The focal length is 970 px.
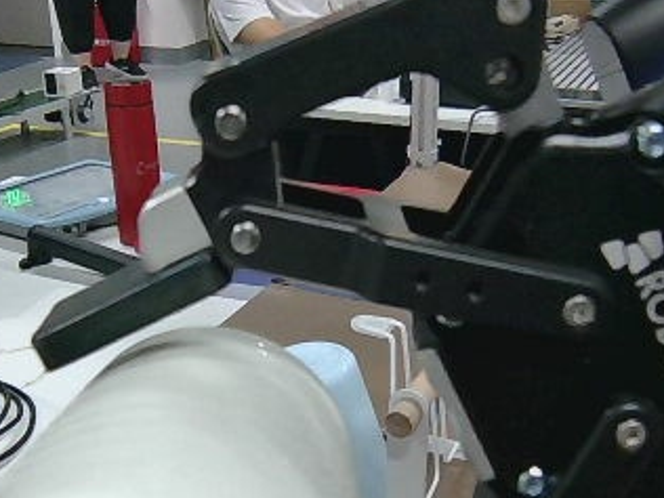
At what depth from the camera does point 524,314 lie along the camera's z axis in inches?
6.38

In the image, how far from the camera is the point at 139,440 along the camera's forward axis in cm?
15.4

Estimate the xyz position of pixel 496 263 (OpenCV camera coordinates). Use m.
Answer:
(0.027, 0.002, 0.161)

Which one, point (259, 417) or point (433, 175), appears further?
point (433, 175)

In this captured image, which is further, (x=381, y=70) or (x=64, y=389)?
(x=64, y=389)

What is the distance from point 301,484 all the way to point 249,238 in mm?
42

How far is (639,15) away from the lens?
0.245 m

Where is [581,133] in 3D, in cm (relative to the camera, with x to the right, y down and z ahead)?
(4.1, -1.9, 16.4)

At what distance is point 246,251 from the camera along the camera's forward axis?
6.38 inches

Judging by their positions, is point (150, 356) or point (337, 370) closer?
point (150, 356)

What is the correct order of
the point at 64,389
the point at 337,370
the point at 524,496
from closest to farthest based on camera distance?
1. the point at 524,496
2. the point at 337,370
3. the point at 64,389

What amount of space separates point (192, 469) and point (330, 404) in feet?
0.227

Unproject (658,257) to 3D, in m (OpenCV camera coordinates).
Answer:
(0.055, 0.002, 0.166)

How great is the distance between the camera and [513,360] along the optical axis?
6.77 inches

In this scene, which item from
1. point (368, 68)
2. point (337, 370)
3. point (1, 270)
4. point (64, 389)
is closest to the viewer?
point (368, 68)

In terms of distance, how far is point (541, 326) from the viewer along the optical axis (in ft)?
0.533

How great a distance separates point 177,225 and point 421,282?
0.042 meters

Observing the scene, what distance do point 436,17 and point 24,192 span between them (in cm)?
138.2

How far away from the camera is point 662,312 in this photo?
0.169 metres

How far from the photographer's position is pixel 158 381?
182 mm

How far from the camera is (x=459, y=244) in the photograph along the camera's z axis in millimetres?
167

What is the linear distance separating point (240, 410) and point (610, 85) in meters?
0.135

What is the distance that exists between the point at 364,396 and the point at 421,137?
2.893 feet
